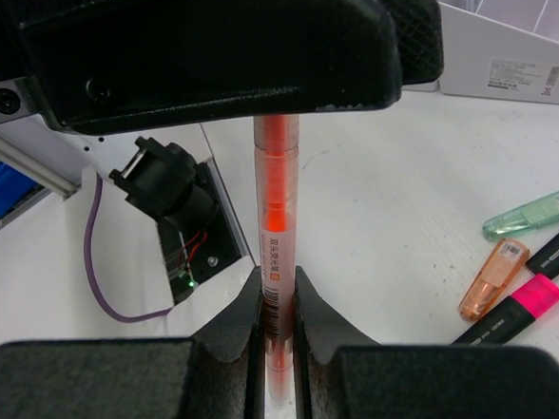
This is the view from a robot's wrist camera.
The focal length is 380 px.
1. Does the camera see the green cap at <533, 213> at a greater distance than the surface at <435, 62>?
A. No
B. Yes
B.
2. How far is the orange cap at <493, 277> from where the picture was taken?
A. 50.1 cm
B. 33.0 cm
B.
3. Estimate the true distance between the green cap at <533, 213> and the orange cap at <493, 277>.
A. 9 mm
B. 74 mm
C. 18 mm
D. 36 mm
B.
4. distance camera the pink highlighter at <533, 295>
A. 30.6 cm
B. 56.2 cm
A.
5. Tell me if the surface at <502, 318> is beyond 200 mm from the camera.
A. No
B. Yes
B.
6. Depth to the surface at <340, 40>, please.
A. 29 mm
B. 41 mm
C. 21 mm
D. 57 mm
D.
